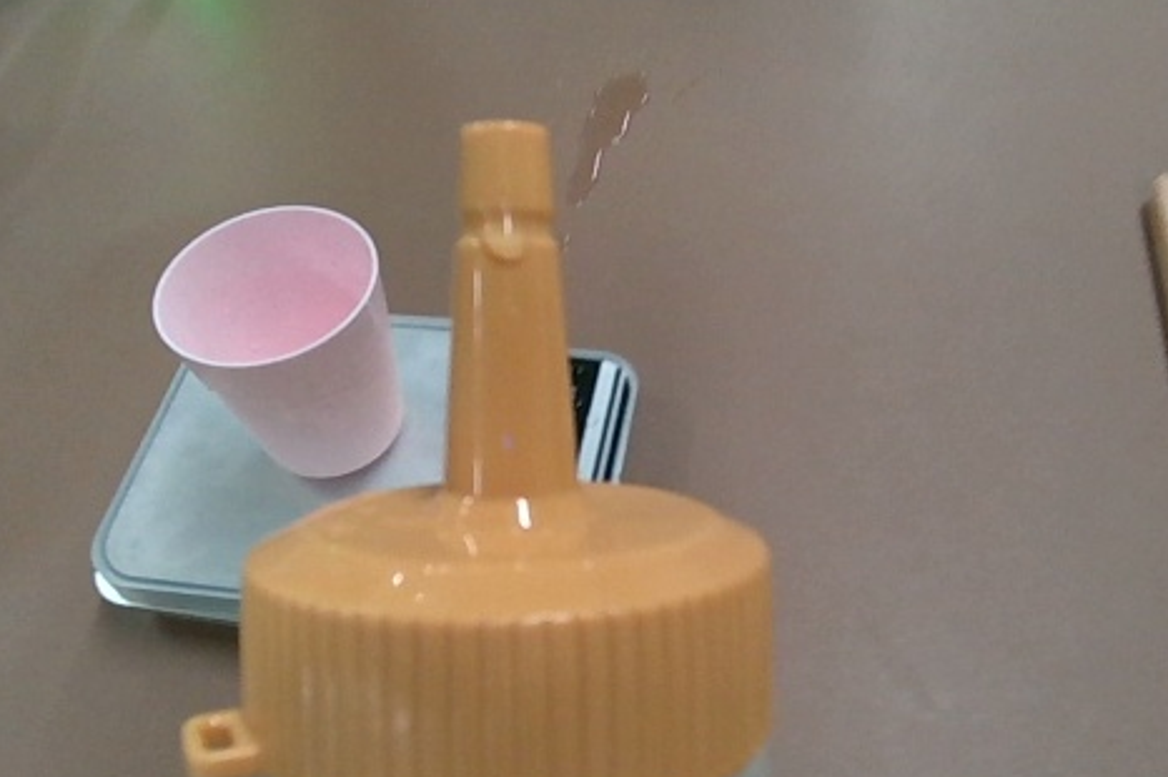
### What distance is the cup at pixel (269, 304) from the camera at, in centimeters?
about 37.3 cm

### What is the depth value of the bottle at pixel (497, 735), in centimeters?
about 7.2 cm

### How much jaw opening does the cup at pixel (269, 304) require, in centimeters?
about 9.8 cm

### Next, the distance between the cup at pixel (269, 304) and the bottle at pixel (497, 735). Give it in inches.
about 13.2 in

